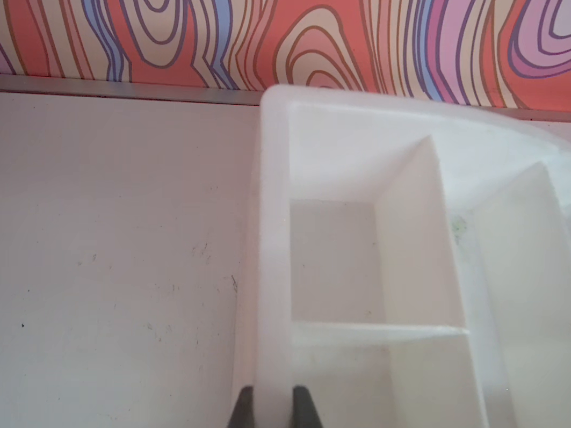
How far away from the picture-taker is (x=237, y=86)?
1.546 feet

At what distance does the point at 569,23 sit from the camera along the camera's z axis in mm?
430

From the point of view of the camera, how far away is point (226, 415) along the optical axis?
316 mm

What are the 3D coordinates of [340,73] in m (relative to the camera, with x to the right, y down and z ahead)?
(0.071, -0.171, 0.467)

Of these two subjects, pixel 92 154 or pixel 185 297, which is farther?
pixel 92 154

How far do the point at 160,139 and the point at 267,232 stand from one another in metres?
0.349

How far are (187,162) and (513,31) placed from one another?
0.409 meters

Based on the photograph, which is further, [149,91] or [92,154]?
[149,91]

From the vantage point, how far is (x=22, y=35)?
0.382 m

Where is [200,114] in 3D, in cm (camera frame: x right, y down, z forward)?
(-10.3, -11.3, 42.9)

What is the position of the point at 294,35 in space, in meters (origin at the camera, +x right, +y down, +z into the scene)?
(0.009, -0.194, 0.415)

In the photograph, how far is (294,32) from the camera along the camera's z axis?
0.411 m

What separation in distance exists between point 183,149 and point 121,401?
243 millimetres

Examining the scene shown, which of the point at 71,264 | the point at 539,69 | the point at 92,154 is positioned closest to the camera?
the point at 71,264

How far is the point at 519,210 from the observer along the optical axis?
159 millimetres

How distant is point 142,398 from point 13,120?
314mm

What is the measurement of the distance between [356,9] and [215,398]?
0.395 m

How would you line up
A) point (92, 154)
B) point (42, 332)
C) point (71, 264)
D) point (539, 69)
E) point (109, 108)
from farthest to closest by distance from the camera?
point (539, 69) → point (109, 108) → point (92, 154) → point (71, 264) → point (42, 332)

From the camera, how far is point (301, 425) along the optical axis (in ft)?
0.261

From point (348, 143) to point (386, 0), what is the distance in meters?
0.328

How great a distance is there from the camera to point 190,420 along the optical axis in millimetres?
309

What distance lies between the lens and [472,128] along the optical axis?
13.6 centimetres

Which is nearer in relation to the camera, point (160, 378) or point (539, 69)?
point (160, 378)
